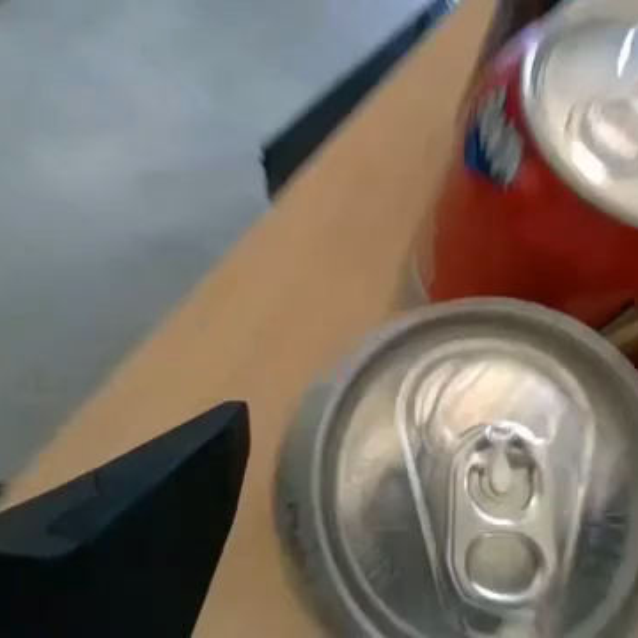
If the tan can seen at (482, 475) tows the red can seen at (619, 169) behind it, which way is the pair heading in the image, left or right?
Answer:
left
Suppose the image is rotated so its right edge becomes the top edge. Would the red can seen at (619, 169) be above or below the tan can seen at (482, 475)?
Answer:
above
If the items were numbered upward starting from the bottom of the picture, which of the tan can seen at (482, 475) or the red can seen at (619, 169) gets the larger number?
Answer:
the red can
